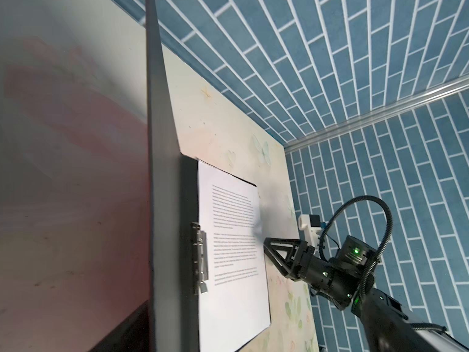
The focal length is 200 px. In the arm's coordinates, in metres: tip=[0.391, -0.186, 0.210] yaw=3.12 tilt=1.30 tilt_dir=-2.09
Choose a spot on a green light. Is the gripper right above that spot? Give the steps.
Green light: pixel (357, 250)
Going straight down, the gripper lands at: (62, 311)
Error right in the picture: about 0.337 m
Error up in the picture: about 0.094 m
Picture right, in the arm's axes = (cos(yaw), sin(yaw)) = (cos(3.12), sin(3.12)) = (-1.000, 0.022)
Picture up, in the arm's axes = (-sin(yaw), cos(yaw)) = (-0.022, -1.000)
Move = error right * picture right + error up * picture up = 0.337 * (-1.000, 0.022) + 0.094 * (-0.022, -1.000) = (-0.339, -0.087) m
New position = tip + move = (0.391, -0.186) + (-0.339, -0.087) = (0.052, -0.273) m
Length of the move = sqrt((-0.339)^2 + (-0.087)^2) = 0.350 m
Lined up (within 0.02 m)? 0.350 >= 0.02, so no
